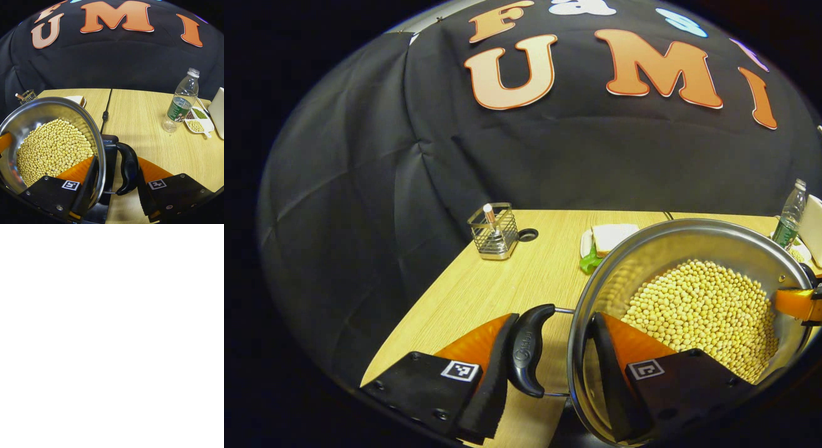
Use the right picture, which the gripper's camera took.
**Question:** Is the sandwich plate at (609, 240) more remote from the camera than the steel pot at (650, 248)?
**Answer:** yes

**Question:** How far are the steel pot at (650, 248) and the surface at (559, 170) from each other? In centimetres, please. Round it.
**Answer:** about 48 centimetres

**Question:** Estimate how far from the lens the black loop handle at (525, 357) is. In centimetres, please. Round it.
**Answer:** about 9 centimetres

